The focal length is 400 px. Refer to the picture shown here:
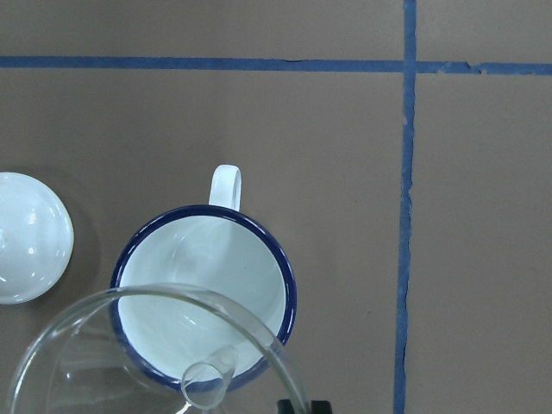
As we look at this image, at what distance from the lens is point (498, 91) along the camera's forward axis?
328 millimetres

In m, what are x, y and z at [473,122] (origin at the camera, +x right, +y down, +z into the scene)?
(0.162, -0.071, 0.329)

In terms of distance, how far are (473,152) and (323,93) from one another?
13.2 centimetres

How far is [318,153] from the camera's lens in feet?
1.088

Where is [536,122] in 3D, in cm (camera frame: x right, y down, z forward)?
(21.4, -7.1, 32.8)

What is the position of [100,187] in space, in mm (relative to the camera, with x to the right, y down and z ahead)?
(-147, -18, 336)

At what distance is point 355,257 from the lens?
0.331 m

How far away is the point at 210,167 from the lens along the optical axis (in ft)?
1.094

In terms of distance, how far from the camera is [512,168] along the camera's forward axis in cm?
32.8

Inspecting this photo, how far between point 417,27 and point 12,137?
0.350 metres

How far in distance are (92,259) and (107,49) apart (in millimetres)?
176

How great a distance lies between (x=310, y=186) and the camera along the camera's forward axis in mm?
332

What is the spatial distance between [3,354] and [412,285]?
1.148ft

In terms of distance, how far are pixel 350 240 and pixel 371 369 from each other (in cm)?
10.8

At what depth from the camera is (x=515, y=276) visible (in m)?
0.329

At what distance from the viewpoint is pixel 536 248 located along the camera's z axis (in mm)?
328

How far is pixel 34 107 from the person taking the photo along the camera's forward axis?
33.6 centimetres

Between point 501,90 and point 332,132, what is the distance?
143mm
